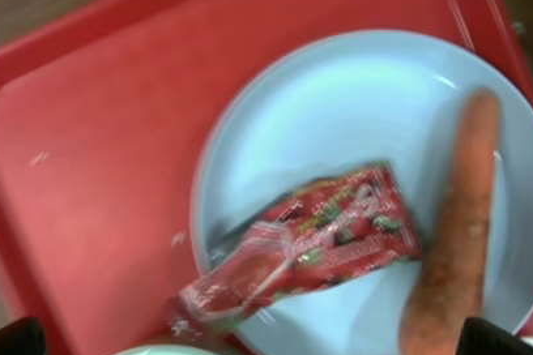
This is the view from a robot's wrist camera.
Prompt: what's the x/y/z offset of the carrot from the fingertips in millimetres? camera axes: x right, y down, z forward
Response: (96, 0, 108)

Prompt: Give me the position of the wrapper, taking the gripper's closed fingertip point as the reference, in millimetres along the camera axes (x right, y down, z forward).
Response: (25, -1, 124)

